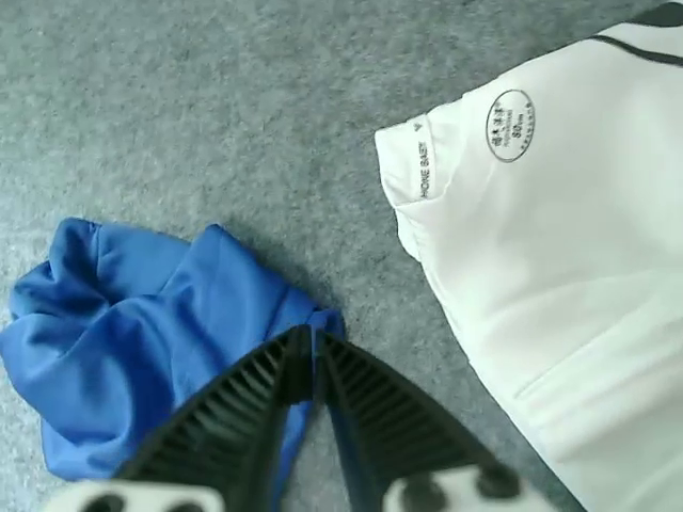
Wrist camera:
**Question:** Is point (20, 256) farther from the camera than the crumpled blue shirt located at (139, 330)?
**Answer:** yes

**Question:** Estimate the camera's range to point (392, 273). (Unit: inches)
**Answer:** That's 10.2 inches.

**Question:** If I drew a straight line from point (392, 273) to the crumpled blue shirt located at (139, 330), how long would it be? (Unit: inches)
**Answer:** Roughly 5.6 inches in a straight line.

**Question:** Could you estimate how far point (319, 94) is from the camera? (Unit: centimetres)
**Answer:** It's roughly 28.4 centimetres from the lens.

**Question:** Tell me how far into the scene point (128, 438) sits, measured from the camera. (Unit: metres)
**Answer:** 0.223 metres, roughly.

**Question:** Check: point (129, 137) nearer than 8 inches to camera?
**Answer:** no

